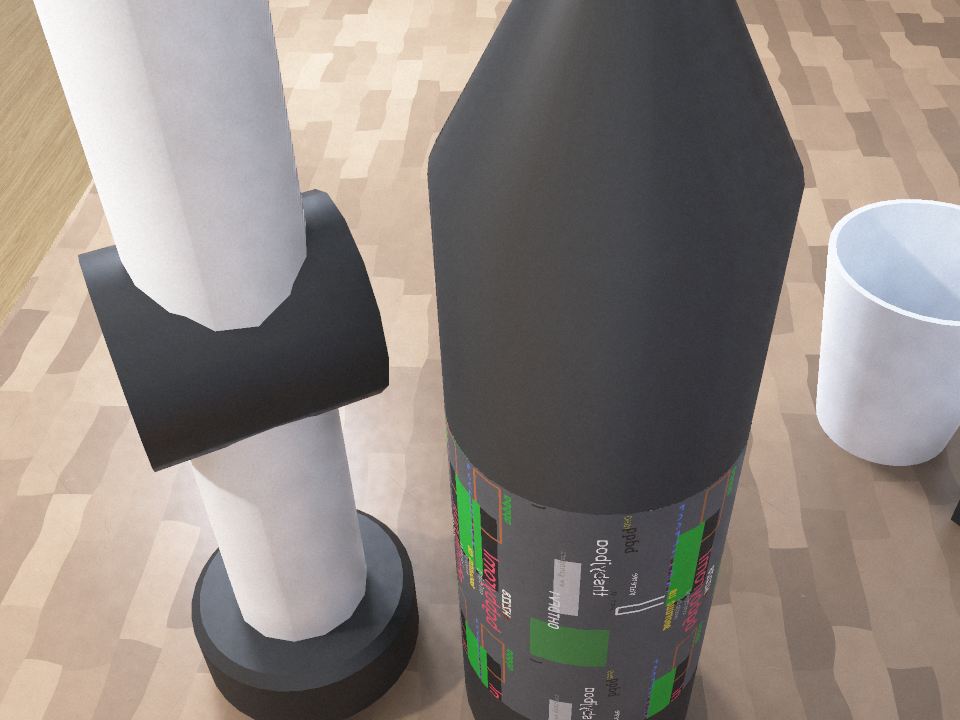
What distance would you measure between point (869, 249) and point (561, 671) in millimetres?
265

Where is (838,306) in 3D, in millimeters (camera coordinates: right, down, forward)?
(154, -23, 431)

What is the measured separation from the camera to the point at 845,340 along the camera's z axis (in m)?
0.435

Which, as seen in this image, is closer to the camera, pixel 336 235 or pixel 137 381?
pixel 137 381

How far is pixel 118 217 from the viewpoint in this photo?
0.248 meters

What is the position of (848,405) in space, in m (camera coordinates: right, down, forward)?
(0.168, 0.021, 0.457)

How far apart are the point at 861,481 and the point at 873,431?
0.081 ft

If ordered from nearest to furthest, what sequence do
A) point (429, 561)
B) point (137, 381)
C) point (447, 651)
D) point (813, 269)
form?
point (137, 381)
point (447, 651)
point (429, 561)
point (813, 269)

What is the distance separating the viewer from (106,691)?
0.396 meters

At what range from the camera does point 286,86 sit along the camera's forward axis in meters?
0.762

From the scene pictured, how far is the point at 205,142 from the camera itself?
230 millimetres

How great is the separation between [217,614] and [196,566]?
64 mm

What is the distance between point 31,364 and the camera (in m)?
0.539

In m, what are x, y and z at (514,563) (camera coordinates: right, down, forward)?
(0.010, 0.058, 0.285)

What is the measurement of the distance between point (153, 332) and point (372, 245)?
1.161 feet

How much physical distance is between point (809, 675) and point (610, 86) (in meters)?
0.283

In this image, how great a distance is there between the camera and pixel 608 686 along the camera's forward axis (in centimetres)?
31.6

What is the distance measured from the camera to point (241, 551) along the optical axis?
336 millimetres

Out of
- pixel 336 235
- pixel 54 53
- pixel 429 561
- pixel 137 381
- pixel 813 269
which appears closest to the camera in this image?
pixel 54 53

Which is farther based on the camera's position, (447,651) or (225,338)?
(447,651)

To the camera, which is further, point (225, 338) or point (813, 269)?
point (813, 269)

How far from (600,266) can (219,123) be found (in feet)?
0.307

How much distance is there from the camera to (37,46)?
103.55 inches
